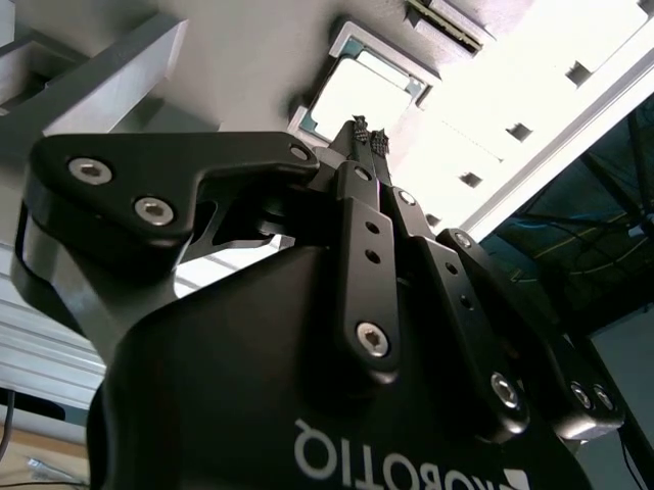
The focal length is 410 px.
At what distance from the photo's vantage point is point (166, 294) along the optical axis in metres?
0.078

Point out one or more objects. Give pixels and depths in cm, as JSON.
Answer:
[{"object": "cpu", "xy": [358, 96], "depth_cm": 21.0}]

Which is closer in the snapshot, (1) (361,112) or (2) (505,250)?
(1) (361,112)

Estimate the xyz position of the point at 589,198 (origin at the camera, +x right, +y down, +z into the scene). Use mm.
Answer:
(788, -135, 1196)

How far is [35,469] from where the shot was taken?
93.9 cm

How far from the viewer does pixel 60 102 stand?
119 mm

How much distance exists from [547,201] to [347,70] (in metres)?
1.203

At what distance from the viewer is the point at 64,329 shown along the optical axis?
1.252 feet

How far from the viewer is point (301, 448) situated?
6.0 centimetres

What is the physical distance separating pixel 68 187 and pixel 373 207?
7.5 centimetres

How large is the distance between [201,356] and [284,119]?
0.634 ft

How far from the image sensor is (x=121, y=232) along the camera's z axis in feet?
0.235

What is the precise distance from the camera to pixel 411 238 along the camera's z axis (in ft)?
0.379

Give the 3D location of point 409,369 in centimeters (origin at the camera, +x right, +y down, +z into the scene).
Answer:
(1.7, 2.6, 8.3)

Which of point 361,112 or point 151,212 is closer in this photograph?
point 151,212

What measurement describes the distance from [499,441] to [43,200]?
96 millimetres

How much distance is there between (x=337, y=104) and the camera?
0.698ft
